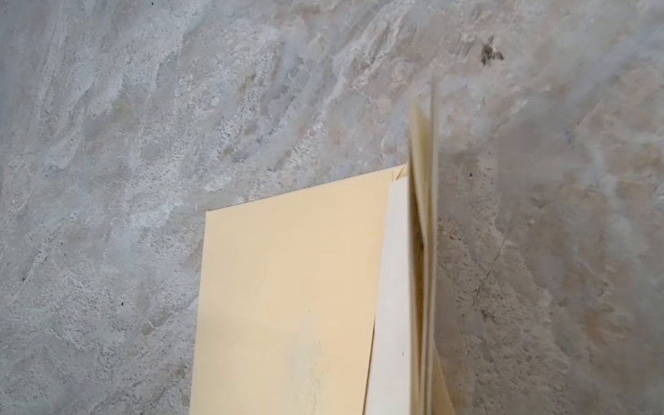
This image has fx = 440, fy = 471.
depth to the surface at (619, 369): 10.7 cm.
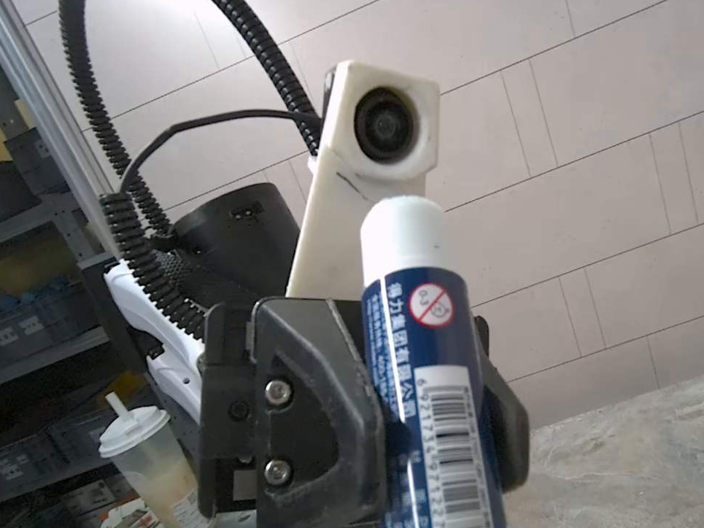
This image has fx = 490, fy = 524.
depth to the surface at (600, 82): 59.2 cm.
